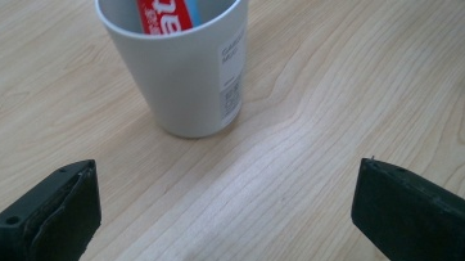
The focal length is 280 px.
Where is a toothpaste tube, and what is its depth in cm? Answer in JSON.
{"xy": [170, 16], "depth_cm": 13.5}
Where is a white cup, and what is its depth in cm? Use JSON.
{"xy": [184, 64], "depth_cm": 13.1}
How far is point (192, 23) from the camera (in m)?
0.141
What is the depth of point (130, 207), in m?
0.190
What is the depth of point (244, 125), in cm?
20.6
